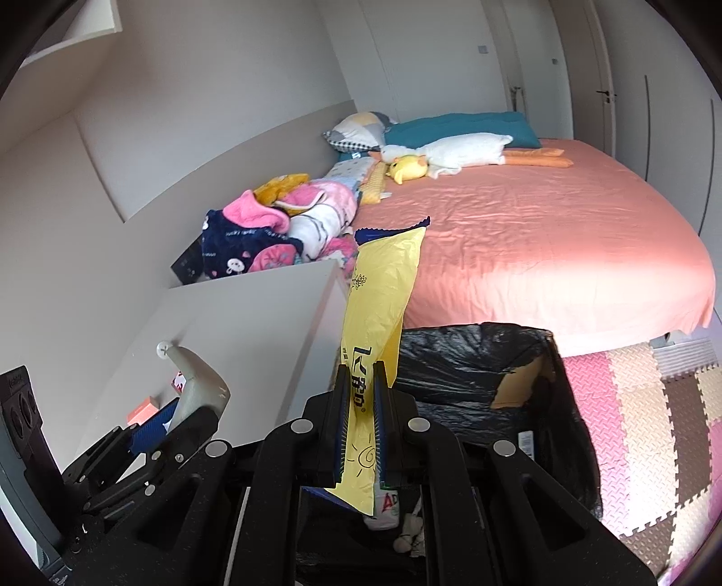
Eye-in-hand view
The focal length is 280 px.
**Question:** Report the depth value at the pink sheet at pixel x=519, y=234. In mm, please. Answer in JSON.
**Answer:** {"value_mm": 798}

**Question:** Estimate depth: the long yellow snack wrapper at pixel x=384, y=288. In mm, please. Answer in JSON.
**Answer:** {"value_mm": 116}

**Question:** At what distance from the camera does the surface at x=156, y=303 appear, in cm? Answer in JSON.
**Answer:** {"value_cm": 56.1}

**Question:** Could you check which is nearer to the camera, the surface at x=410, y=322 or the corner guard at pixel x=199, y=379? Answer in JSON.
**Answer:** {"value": "corner guard at pixel x=199, y=379"}

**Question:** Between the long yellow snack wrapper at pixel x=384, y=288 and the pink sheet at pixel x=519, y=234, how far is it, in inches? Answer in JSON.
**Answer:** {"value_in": 34.9}

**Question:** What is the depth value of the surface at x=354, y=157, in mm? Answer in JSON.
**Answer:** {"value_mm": 1697}

